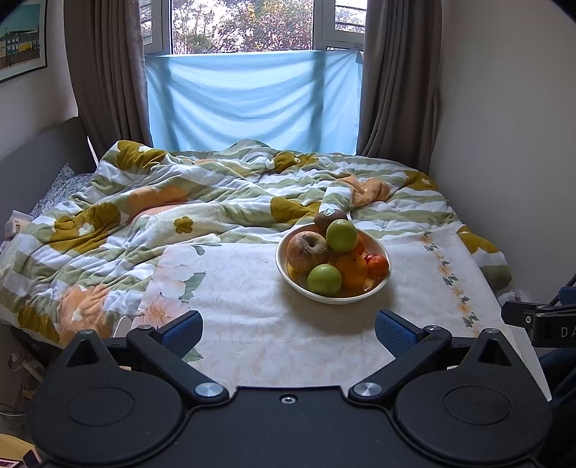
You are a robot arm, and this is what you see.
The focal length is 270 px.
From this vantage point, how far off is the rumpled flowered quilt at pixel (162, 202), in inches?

Around 35.8 in.

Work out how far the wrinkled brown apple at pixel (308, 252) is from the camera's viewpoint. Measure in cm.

I'd say 40.7 cm.

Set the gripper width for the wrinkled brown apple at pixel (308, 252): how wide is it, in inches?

That'd be about 2.8 in.

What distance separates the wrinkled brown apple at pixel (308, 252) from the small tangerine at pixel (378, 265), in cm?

The distance is about 11.5 cm.

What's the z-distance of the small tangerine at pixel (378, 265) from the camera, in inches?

About 16.2 in from the camera.

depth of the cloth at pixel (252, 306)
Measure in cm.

40.0 cm or so.

